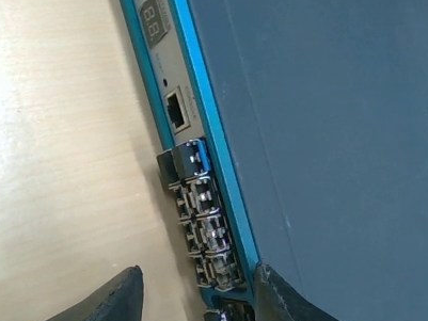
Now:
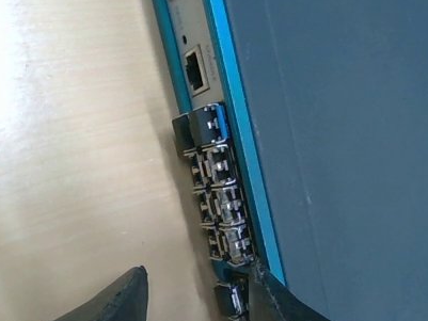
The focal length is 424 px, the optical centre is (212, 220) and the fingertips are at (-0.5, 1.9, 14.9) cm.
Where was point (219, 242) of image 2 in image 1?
[206, 269]
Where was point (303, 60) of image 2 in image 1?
[275, 97]
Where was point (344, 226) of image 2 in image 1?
[323, 248]
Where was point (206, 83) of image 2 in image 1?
[187, 121]
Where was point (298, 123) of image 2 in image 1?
[274, 153]
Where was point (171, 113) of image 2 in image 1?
[155, 150]
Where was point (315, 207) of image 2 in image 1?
[294, 231]
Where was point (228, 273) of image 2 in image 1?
[217, 299]
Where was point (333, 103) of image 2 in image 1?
[305, 135]
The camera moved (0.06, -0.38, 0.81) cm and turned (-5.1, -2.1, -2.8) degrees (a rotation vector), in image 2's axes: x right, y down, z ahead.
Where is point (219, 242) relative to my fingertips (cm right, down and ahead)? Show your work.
Match in image 1: (206, 269)
Lens distortion: small
Corrected for the turn = (206, 269) rotated by (5.1, 2.1, 2.8) degrees = (220, 231)
Shift in y = 231 − 242 = -11 px
Pixels from centre = 231 − 220 = 11 px
Depth = (focal length × move down − pixels from centre × move ahead) / shift = (424 × (-0.38) − 11 × 0.81) / (-11) = (-161.12 − 8.91) / (-11) = -170.03 / (-11) = 15.5 cm
Right of the camera = (x − centre x) × depth / focal length = (219 − 212) × 15.5 / 424 = 0.3 cm
Down from the camera = (y − centre y) × depth / focal length = (242 − 220) × 15.5 / 424 = 0.8 cm
From the fingertips = (right, down, depth) − fingertips = (0.3, 0.8, 15.5) − (-0.5, 1.9, 14.9) = (0.8, -1.1, 0.6) cm
Between the fingers? maybe
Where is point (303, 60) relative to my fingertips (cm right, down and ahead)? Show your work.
Match in image 1: (275, 97)
Lens distortion: small
Corrected for the turn = (275, 97) rotated by (5.1, 2.1, 2.8) degrees = (300, 58)
Shift in x = 300 − 303 = -3 px, too small to triangulate
Depth ≈ 14.9 cm
Right of the camera = (x − centre x) × depth / focal length = (303 − 212) × 14.9 / 424 = 3.2 cm
Down from the camera = (y − centre y) × depth / focal length = (60 − 220) × 14.9 / 424 = -5.6 cm
From the fingertips = (right, down, depth) − fingertips = (3.2, -5.6, 14.9) − (-0.5, 1.9, 14.9) = (3.7, -7.5, 0.0) cm
Between the fingers? no
